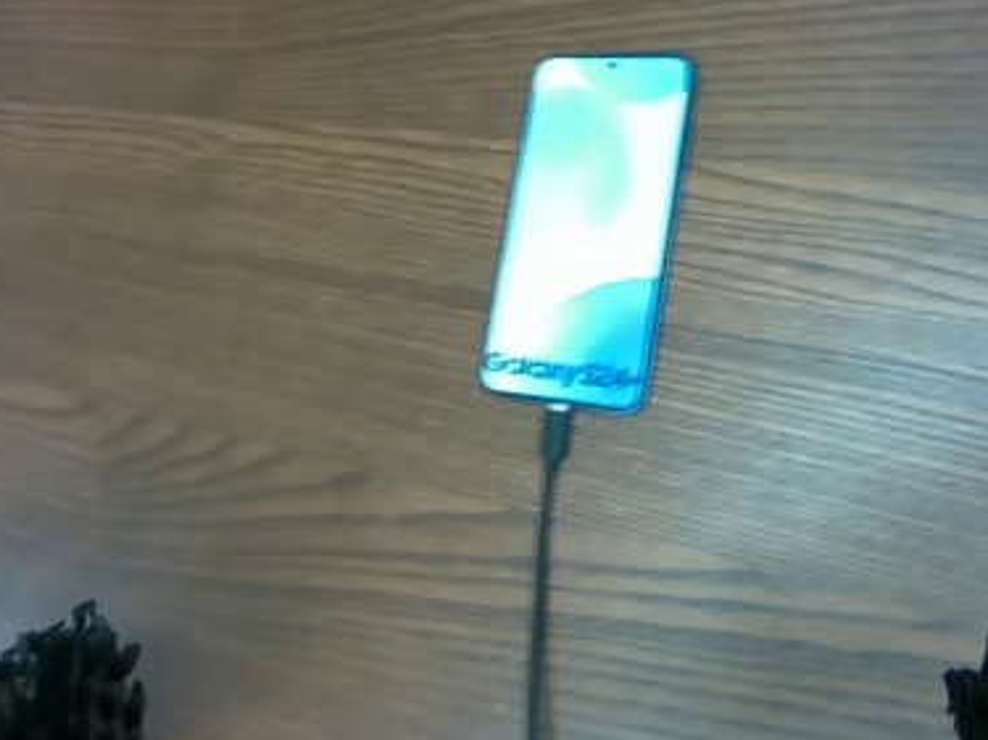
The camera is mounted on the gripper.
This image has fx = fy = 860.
Looking at the image, does the phone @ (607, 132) sit to the right of the end effector? Return a boolean.
True
Find the distance between the phone and the camera. Report lengths in metres. No need to be exact. Use a full sentence.
The z-distance from the camera to the phone is 0.38 m.
